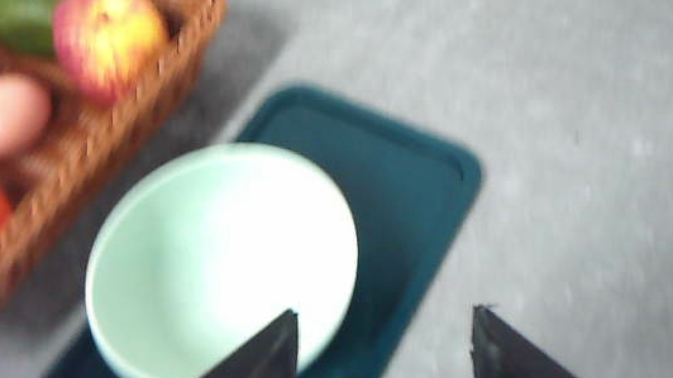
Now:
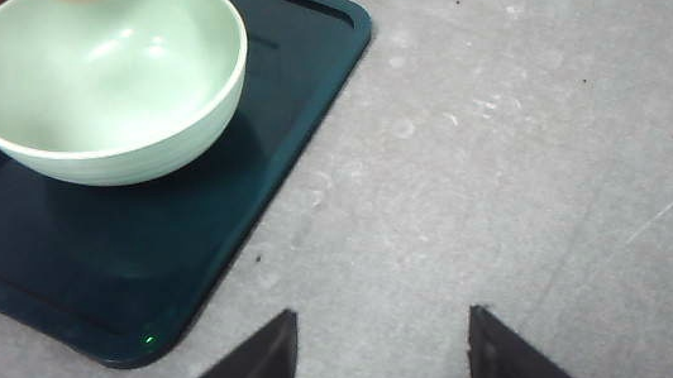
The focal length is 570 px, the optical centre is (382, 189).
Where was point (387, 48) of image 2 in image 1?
[498, 195]
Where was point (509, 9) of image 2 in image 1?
[635, 143]
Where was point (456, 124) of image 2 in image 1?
[572, 300]
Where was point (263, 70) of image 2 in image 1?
[372, 230]
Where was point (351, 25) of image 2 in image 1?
[460, 175]
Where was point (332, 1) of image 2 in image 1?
[441, 145]
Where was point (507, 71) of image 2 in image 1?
[631, 230]
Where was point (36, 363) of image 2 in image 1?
out of view
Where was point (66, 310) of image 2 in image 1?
out of view
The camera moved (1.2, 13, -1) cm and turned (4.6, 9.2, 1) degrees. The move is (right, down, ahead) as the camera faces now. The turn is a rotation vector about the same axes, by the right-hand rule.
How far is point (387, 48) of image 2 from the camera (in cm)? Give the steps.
Same point in image 1: (498, 195)
Lens distortion: small
Corrected for the turn = (498, 195) rotated by (-4.6, -9.2, -1) degrees = (406, 239)
Shift in y = 239 - 48 = 191 px
Pixels from centre = 239 - 189 = 50 px
Depth = (focal length * move down - pixels from centre * move ahead) / shift = (570 * 13 - 50 * (-1)) / 191 = (7410 - (-50)) / 191 = 7460 / 191 = 39.1 cm
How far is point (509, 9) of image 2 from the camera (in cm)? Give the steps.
Same point in image 1: (635, 143)
Lens distortion: small
Corrected for the turn = (635, 143) rotated by (-4.6, -9.2, -1) degrees = (531, 187)
Shift in y = 187 - 9 = 178 px
Pixels from centre = 187 - 189 = -2 px
Depth = (focal length * move down - pixels from centre * move ahead) / shift = (570 * 13 - (-2) * (-1)) / 178 = (7410 - 2) / 178 = 7408 / 178 = 41.6 cm
